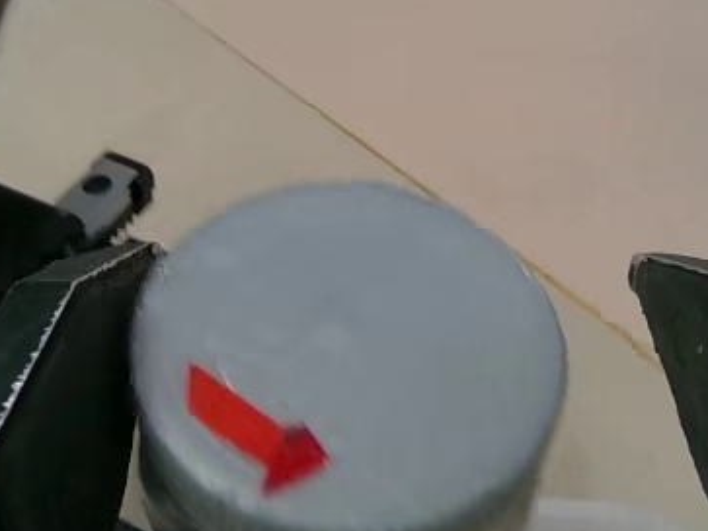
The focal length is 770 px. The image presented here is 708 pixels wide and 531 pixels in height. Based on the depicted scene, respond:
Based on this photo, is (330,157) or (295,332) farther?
(330,157)

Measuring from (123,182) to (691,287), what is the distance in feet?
0.48

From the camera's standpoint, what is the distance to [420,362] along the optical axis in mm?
87

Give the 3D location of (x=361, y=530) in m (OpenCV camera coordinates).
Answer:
(0.001, 0.025, 0.075)

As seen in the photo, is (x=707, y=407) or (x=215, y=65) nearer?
(x=707, y=407)

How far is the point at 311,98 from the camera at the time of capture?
456 millimetres

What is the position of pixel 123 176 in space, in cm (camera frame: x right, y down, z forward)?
(-6.0, -2.3, 19.9)

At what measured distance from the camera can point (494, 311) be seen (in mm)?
92

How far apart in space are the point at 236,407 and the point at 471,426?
2.5cm

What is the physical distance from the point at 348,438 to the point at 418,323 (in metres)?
0.02

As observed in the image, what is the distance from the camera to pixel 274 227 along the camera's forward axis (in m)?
0.10

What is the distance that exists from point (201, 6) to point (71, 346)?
1.679 feet

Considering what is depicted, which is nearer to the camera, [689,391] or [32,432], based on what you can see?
[32,432]

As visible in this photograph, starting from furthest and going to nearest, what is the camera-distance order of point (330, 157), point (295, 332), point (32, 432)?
point (330, 157) → point (295, 332) → point (32, 432)

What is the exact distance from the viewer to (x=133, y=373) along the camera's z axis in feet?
0.28

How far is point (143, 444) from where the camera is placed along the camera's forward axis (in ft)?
0.28

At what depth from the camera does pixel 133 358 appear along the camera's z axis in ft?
0.28

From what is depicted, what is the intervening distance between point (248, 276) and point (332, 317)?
1.2 cm

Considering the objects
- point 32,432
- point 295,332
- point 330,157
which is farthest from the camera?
point 330,157

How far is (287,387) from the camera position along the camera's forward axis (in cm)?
8.4

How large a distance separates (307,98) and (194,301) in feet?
1.25

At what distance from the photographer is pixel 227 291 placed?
0.09 metres

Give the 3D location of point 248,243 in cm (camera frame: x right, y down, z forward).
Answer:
(-1.3, -0.3, 9.7)
